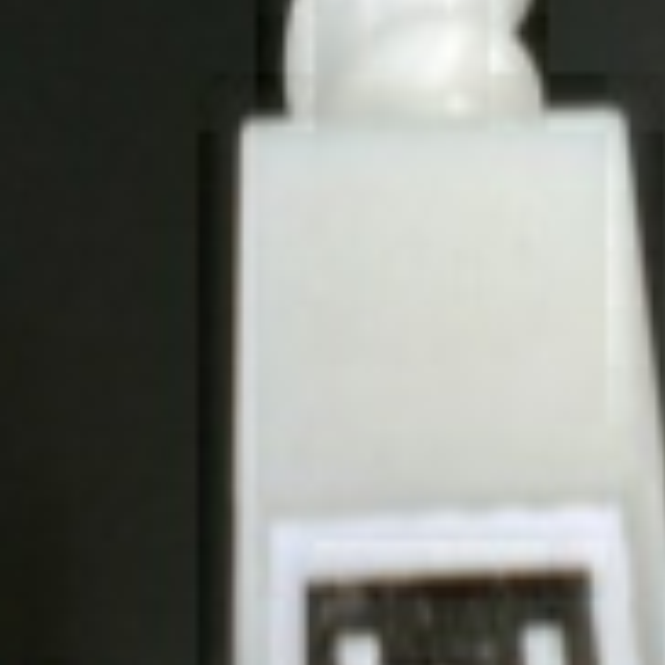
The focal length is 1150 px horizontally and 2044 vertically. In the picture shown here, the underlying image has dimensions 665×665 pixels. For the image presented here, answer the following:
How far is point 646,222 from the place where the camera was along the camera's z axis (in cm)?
21.6

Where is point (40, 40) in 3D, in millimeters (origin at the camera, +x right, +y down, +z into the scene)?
(-56, -32, 222)

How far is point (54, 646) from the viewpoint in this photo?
0.612ft

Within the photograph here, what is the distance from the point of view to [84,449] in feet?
0.647

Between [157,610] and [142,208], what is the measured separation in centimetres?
4.4

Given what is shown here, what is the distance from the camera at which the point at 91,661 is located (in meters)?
0.186

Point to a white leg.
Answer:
[434,361]

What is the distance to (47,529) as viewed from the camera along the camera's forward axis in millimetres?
192

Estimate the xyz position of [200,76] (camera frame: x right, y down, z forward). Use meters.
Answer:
(-0.025, -0.028, 0.221)

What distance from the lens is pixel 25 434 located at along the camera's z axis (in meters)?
0.197

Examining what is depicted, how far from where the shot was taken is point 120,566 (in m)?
0.191

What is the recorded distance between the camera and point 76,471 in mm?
196
